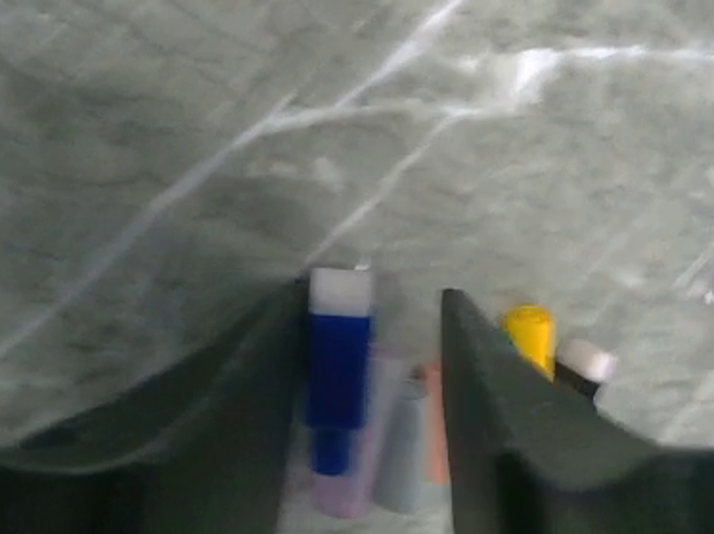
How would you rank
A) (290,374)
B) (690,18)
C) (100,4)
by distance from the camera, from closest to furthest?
(100,4) < (290,374) < (690,18)

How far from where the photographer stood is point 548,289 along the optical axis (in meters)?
0.20

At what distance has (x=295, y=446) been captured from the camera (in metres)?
0.17

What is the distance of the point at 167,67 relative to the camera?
0.13 metres

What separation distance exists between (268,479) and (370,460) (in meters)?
0.06

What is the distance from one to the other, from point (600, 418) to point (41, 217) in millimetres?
91

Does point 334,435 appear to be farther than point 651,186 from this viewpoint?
No

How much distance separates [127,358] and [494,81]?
0.10m

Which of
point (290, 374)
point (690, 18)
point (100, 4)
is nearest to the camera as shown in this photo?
point (100, 4)

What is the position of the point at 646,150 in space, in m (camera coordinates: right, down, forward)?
(0.080, -0.032, 0.200)

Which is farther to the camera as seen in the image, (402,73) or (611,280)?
(611,280)

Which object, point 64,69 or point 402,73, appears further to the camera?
point 402,73

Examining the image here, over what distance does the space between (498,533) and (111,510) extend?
0.03 m

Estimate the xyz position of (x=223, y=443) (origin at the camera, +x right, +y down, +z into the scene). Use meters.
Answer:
(-0.015, 0.020, 0.090)

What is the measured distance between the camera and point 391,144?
0.15 metres

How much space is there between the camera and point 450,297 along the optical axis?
0.451ft

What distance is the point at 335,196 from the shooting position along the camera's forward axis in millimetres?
152

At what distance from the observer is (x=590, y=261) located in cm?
20.2

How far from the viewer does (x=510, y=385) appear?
0.310 ft

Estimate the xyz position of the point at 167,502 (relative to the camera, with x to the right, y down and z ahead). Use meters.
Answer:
(-0.017, 0.021, 0.069)

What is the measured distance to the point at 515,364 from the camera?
0.334 ft

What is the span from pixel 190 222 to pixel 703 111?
153 millimetres
